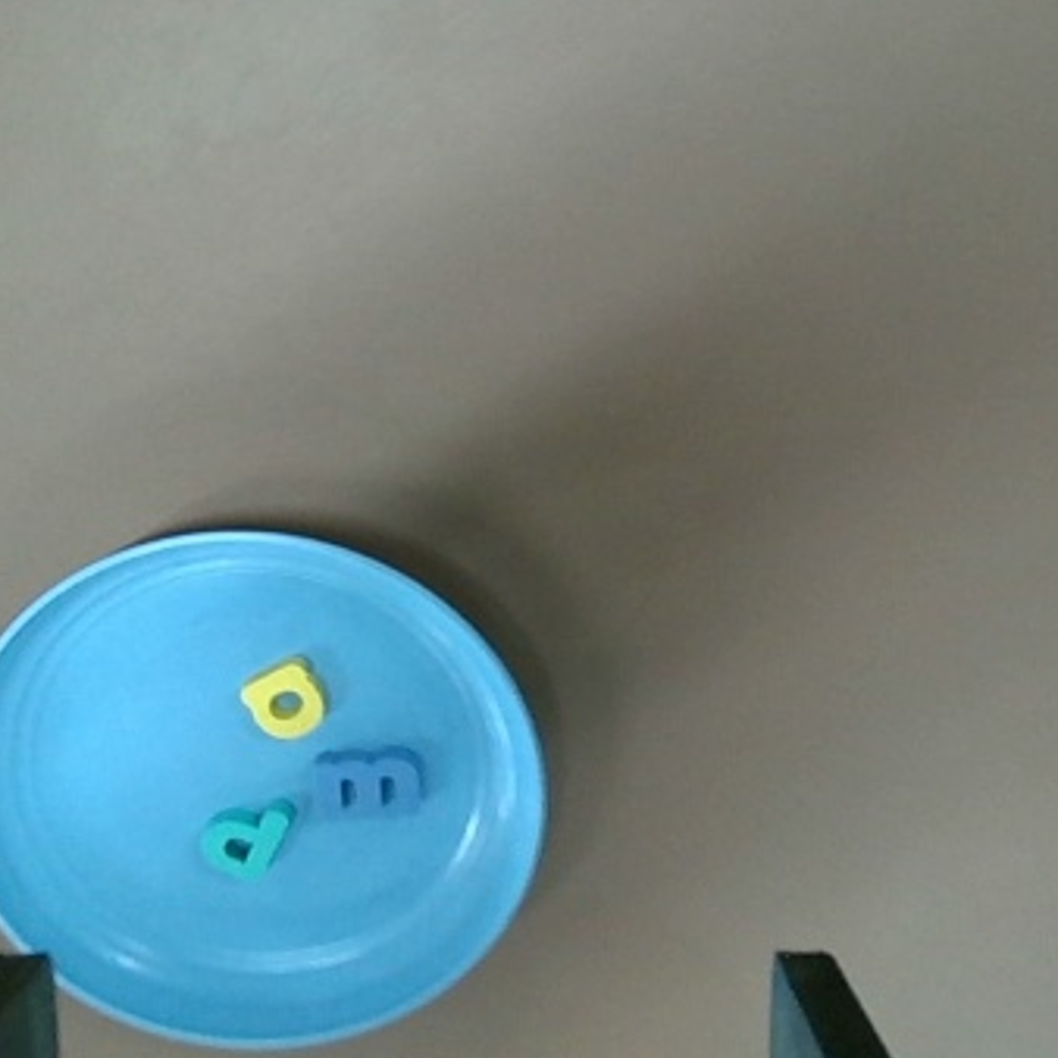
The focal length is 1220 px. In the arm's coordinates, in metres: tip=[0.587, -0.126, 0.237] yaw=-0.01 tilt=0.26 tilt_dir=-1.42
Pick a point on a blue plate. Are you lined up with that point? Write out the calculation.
Blue plate: pixel (104, 743)
Going straight down, the gripper lands at: (428, 454)
Gap right in the image ≈ -0.116 m
Gap up in the image ≈ -0.097 m
Image right, in the arm's axes = (cos(yaw), sin(yaw)) = (cos(-0.01), sin(-0.01)) = (1.000, -0.010)
Image up, in the arm's axes = (-sin(yaw), cos(yaw)) = (0.010, 1.000)
Move = gap right × image right + gap up × image up = -0.116 × (1.000, -0.010) + (-0.097) × (0.010, 1.000) = (-0.117, -0.096) m
New position = tip + move = (0.587, -0.126) + (-0.117, -0.096) = (0.470, -0.222) m
Distance to move = √((-0.117)² + (-0.096)²) = 0.151 m
Lined up (within 0.02 m)? 0.151 ≥ 0.02, so no
